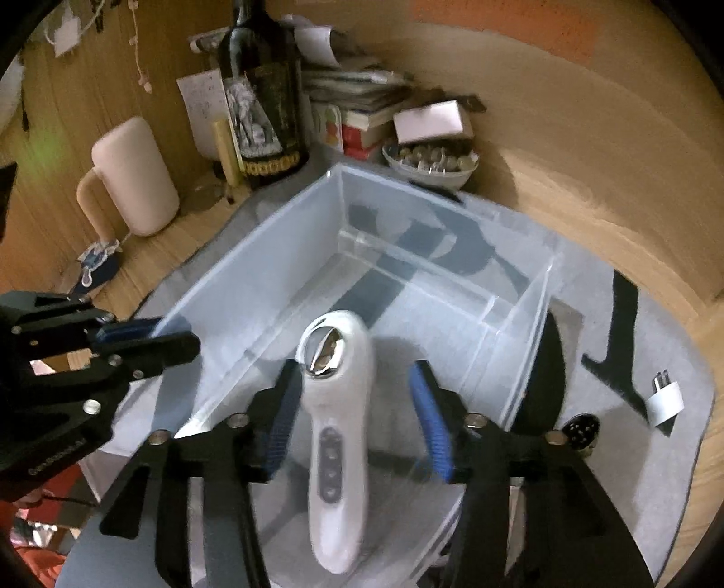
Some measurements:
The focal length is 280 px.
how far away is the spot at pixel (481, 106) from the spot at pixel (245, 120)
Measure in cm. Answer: roughly 25.7 cm
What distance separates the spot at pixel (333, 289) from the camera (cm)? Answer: roughly 21.7 cm
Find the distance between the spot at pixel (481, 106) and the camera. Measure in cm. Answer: roughly 24.2 cm
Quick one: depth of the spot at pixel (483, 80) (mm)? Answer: roughly 216 mm
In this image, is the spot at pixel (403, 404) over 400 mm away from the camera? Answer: no
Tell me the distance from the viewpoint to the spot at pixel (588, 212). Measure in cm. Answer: roughly 24.1 cm
